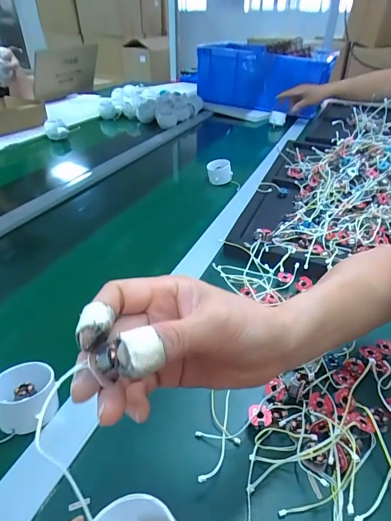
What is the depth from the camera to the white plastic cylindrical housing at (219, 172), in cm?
74.8
